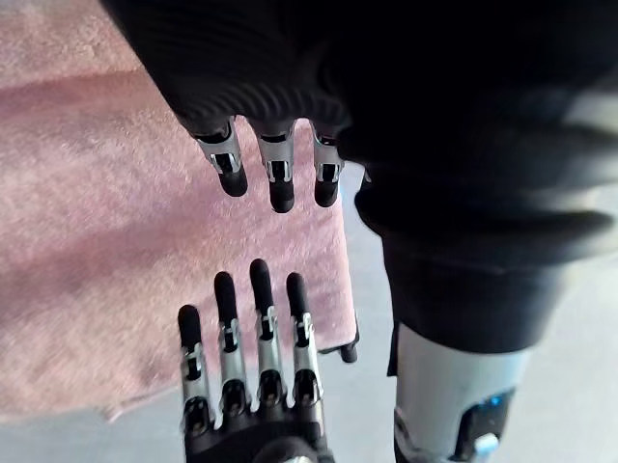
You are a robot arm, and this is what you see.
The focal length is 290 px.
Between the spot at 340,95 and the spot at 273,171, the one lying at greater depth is the spot at 273,171.
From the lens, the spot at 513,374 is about 8.7 centimeters away.
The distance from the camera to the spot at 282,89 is 7.0 centimeters.
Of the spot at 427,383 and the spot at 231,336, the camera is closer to the spot at 427,383.
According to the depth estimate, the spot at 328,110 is 7.2 centimeters from the camera.
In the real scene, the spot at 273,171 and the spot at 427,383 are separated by 12.6 centimeters, point to point.
